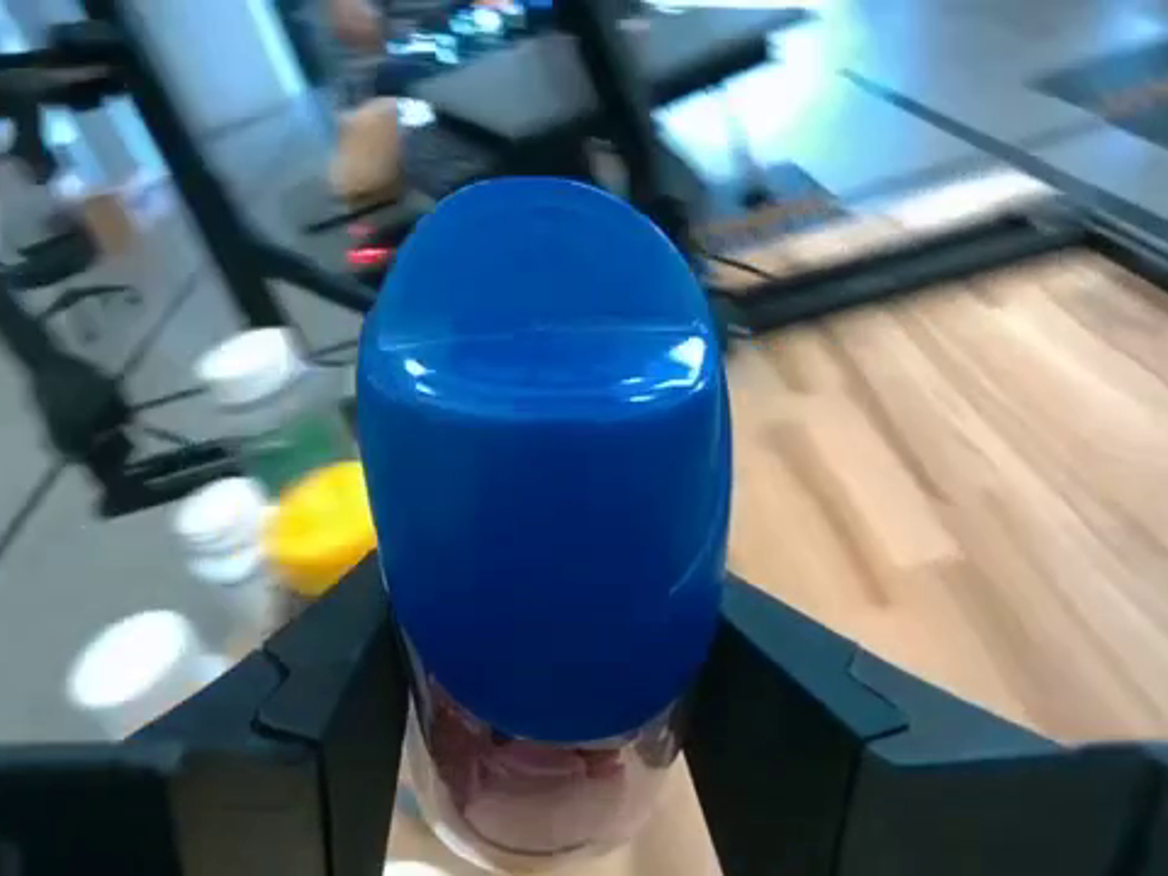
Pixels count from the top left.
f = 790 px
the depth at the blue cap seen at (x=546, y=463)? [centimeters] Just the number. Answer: 6.7
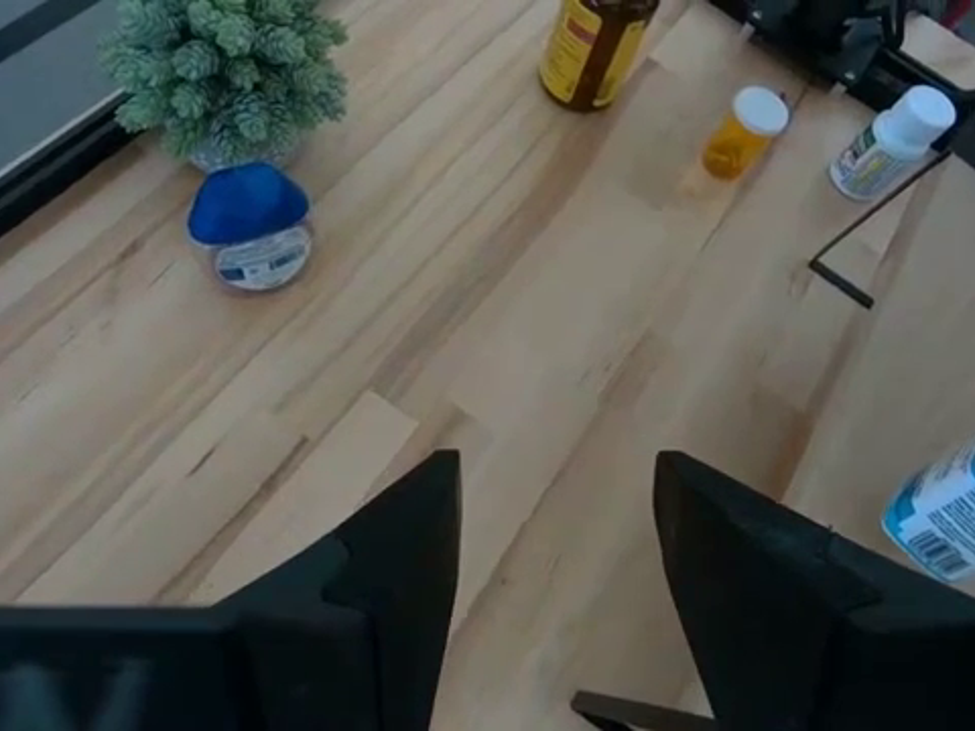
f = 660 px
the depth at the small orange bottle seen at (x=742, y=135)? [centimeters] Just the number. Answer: 53.2
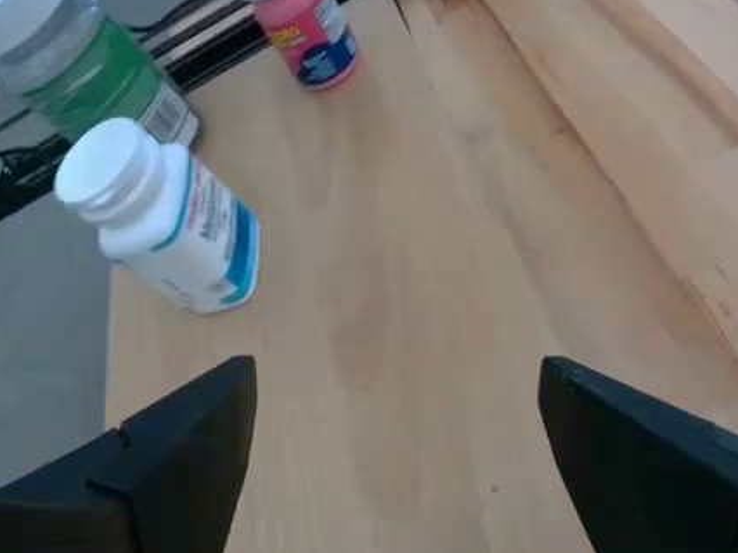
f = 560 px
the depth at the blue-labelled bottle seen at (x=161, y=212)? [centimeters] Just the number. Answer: 20.8
